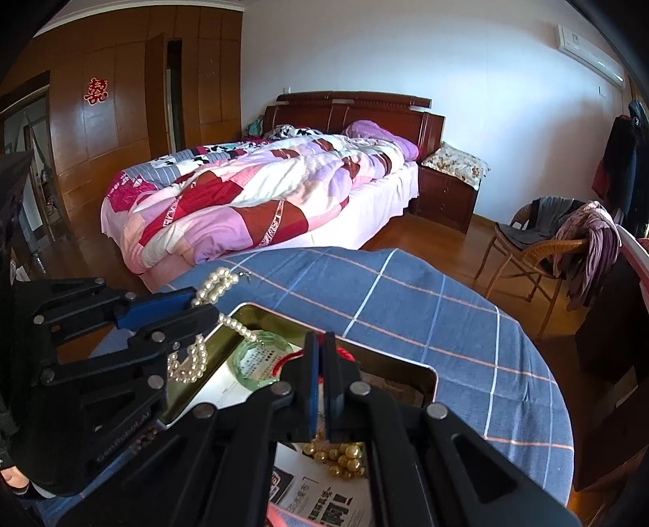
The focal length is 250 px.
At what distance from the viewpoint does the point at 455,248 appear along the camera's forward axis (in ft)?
5.293

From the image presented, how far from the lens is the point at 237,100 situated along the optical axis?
9.019 ft

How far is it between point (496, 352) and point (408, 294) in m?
0.140

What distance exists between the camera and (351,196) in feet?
3.338

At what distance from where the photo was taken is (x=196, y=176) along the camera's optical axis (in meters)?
0.832

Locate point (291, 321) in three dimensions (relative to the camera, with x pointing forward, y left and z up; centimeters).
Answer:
(22.6, 2.3, -4.1)

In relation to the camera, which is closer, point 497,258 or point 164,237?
point 164,237

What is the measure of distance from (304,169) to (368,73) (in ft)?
6.326

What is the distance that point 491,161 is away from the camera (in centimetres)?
161.7

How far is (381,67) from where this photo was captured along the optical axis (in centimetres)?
169.5

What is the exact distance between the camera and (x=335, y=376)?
85 millimetres

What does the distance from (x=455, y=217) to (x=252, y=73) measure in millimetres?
3108

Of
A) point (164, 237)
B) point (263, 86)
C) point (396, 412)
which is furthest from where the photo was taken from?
point (263, 86)

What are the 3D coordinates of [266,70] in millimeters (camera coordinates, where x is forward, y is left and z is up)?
(2343, 644, 2663)

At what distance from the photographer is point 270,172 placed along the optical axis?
2.780 feet

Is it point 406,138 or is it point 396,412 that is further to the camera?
point 406,138

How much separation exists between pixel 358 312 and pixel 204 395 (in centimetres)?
19.3

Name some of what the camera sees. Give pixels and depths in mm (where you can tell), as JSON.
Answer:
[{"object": "green bangle", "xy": [260, 357]}, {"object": "gold beads", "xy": [342, 459], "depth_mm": 146}]
